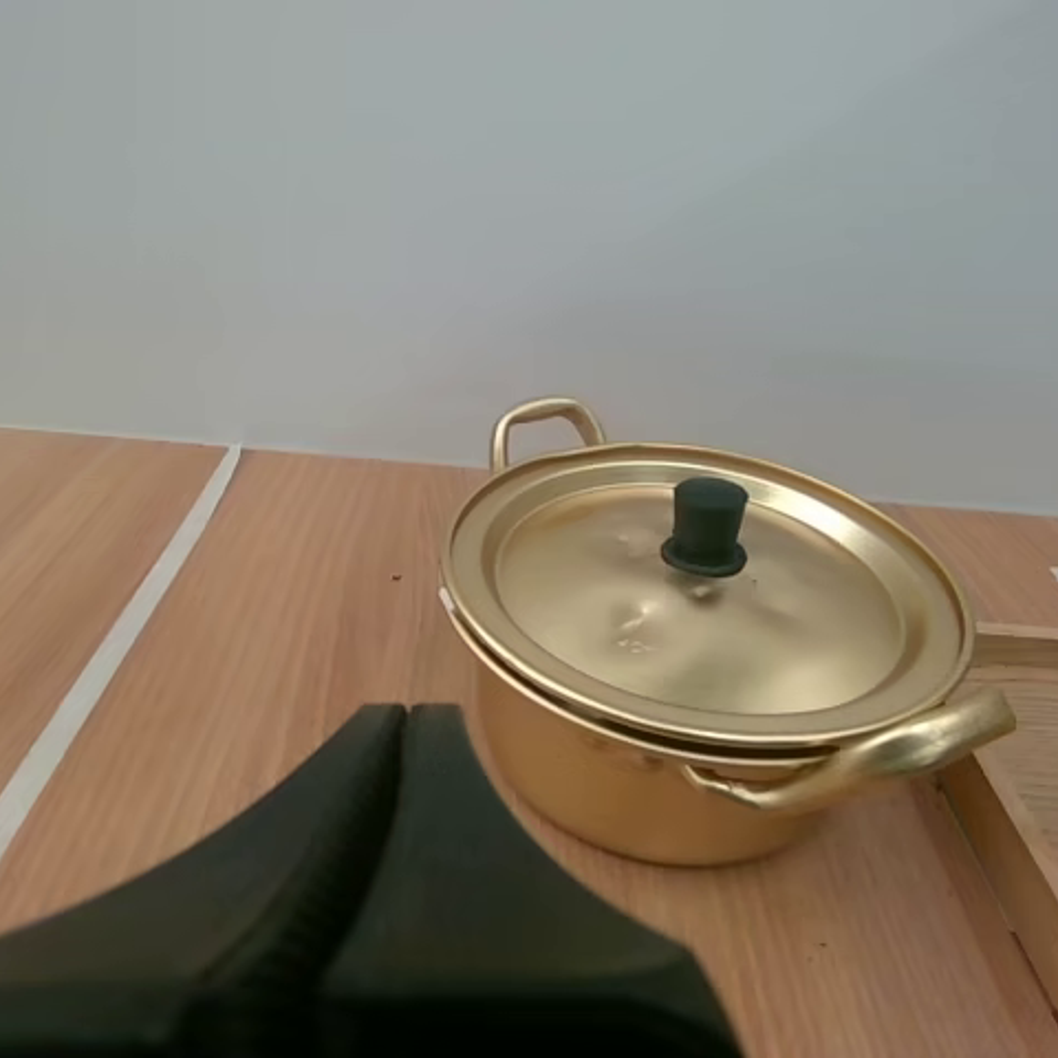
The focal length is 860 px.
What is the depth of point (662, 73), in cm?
38.7
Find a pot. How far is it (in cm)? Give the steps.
Location: (666, 770)
Edges: (442, 578), (975, 748)
Apparent size = sqrt((975 - 442)^2 + (748 - 578)^2) = 559 px
Actual size: about 15.2 cm
Depth = focal length * actual size / apparent size = 860 * 15.2 / 559 = 23.4 cm
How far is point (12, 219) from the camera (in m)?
0.430
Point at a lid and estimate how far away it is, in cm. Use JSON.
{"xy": [776, 642], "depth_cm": 25.4}
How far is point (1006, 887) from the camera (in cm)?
26.7
